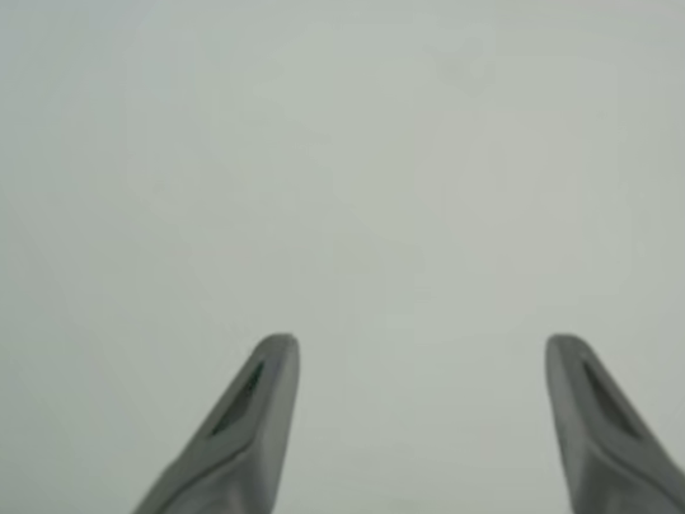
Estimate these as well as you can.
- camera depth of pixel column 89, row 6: 20 in
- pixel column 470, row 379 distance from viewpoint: 21 in
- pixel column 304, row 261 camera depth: 21 in
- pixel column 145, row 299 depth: 21 in
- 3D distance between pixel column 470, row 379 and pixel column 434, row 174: 7 in
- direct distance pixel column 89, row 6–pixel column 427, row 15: 10 in
